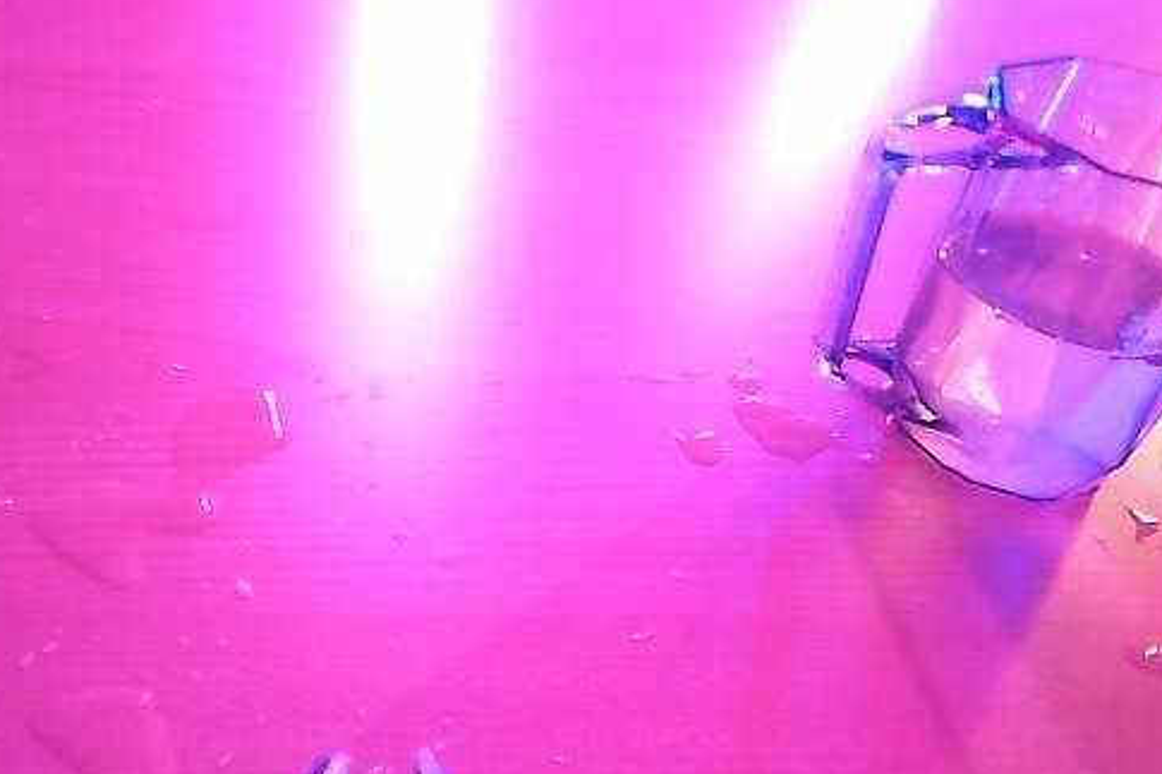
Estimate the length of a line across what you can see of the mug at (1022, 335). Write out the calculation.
Physical size ~ 12.1 cm
Edges: (987, 485), (1088, 58)
Size in the image = sqrt((1088 - 987)**2 + (485 - 58)**2) = 439 px
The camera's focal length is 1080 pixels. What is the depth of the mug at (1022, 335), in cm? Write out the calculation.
Depth = focal length * physical size / size in the image = 1080 * 12.1 / 439 = 29.8 cm
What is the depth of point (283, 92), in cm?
47.6
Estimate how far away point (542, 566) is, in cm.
27.3
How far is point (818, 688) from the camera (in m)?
0.25
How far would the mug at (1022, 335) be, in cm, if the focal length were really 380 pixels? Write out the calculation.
Depth = focal length * physical size / size in the image = 380 * 12.1 / 439 = 10.5 cm
